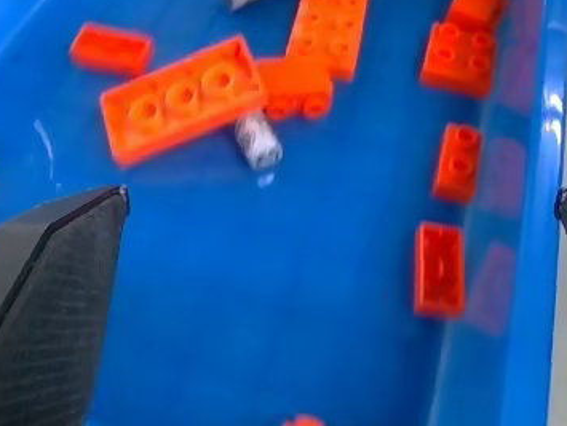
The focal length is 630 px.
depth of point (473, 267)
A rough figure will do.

0.21 m

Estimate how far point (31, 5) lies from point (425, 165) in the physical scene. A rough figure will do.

0.19 m

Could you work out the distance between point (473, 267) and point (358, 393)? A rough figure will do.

0.06 m

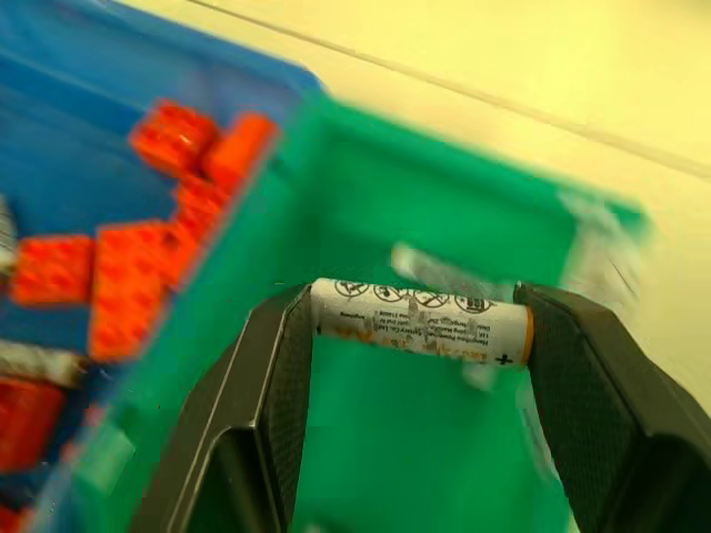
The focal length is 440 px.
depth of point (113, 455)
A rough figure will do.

0.11 m

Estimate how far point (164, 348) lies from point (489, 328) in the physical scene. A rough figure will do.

0.09 m

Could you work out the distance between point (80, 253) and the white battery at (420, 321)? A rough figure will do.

0.17 m

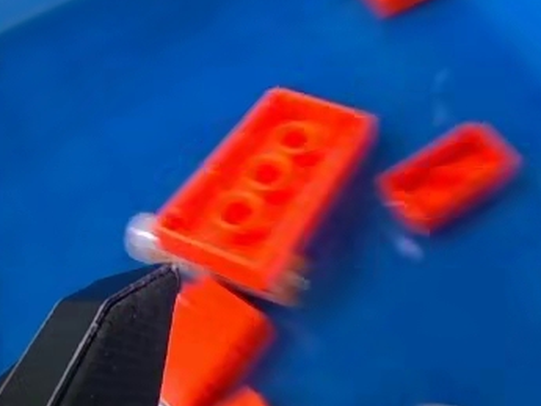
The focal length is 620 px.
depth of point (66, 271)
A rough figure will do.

0.17 m

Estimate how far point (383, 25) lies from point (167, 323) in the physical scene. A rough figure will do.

0.13 m

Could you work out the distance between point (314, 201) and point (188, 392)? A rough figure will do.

0.06 m

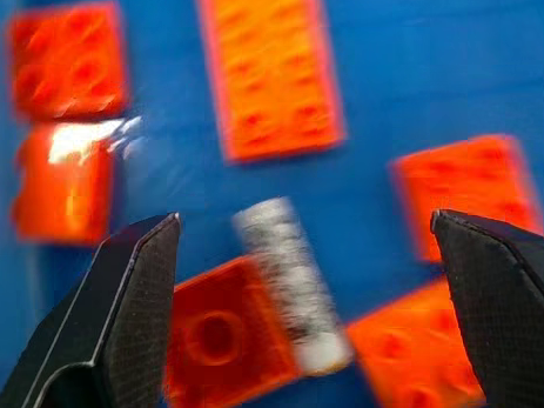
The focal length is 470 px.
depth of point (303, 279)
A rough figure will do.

0.12 m

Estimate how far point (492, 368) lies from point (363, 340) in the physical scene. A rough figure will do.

0.04 m

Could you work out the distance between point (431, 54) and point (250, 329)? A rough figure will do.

0.10 m

